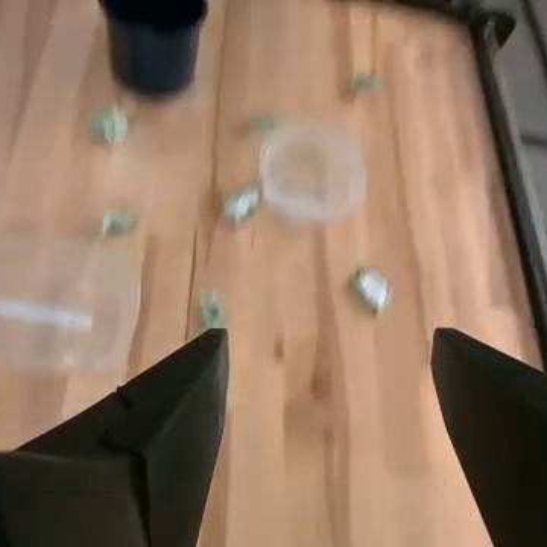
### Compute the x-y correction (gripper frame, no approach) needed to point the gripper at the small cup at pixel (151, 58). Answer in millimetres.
left 148, then up 79

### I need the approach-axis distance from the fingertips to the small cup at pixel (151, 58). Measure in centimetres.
41.6

